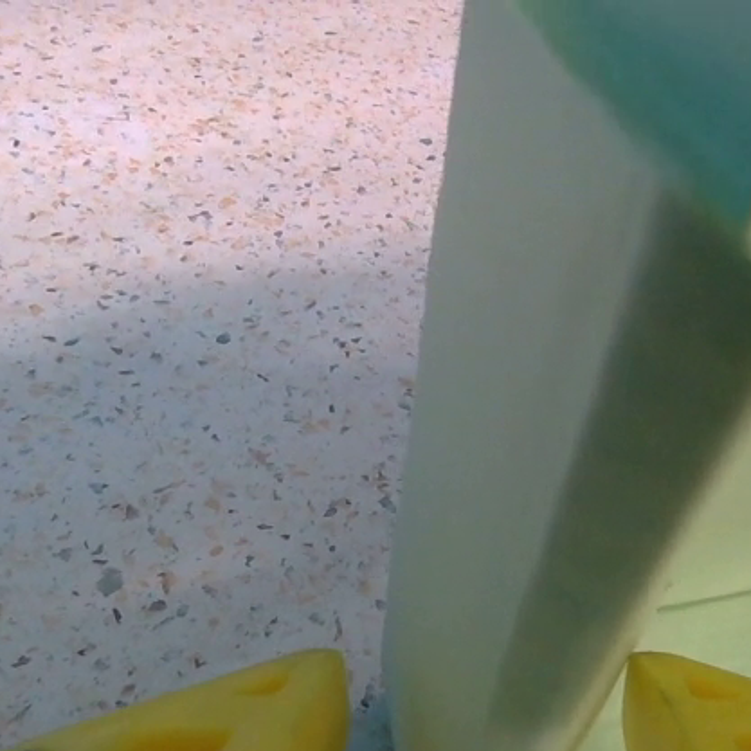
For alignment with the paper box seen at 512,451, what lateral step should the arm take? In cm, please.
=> right by 0.2 cm
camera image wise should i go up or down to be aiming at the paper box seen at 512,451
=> up
